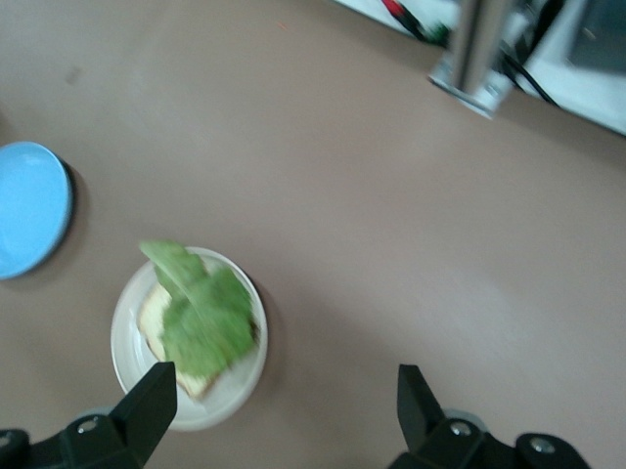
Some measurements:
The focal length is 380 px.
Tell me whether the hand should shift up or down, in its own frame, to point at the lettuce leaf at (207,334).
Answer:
down
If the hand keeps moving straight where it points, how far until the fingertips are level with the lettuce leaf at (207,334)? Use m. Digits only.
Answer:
0.224
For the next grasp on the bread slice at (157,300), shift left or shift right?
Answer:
left
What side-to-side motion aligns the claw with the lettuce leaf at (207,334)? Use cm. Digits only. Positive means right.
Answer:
-9.9
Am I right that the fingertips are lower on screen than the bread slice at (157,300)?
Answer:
Yes.
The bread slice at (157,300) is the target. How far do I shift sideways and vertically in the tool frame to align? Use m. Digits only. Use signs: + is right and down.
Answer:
[-0.176, 0.051]
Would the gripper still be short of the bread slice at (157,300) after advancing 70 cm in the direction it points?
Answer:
No.
